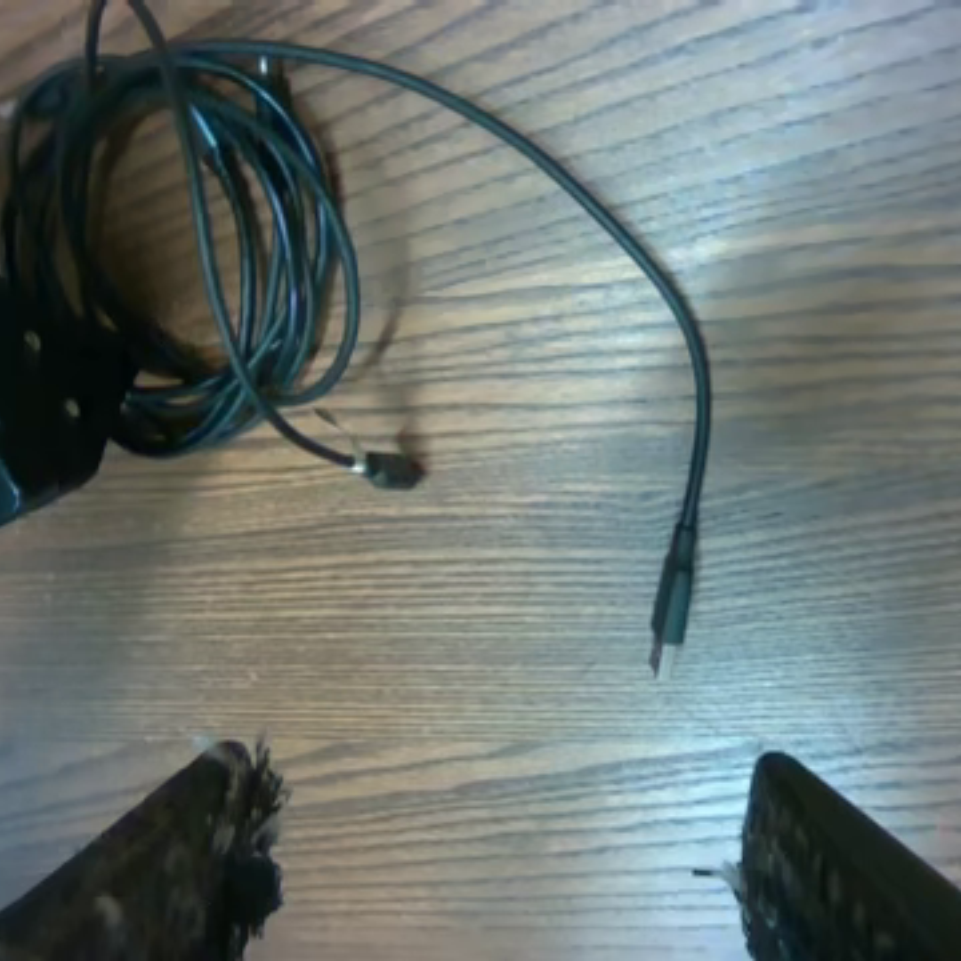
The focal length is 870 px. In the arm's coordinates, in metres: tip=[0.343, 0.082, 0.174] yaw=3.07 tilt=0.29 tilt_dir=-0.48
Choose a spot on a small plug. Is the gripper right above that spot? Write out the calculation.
Small plug: pixel (388, 468)
Spot straight below the gripper: (685, 411)
Error right in the picture ≈ -0.097 m
Error up in the picture ≈ -0.026 m
Picture right, in the arm's axes = (cos(yaw), sin(yaw)) = (cos(3.07), sin(3.07)) = (-0.997, 0.072)
Picture up, in the arm's axes = (-sin(yaw), cos(yaw)) = (-0.072, -0.997)
Move = error right × picture right + error up × picture up = -0.097 × (-0.997, 0.072) + (-0.026) × (-0.072, -0.997) = (0.099, 0.019) m
Target = tip + move = (0.343, 0.082) + (0.099, 0.019) = (0.442, 0.101) m
Length of the move = √(0.099² + 0.019²) = 0.101 m
Lined up (within 0.02 m)? 0.101 ≥ 0.02, so no
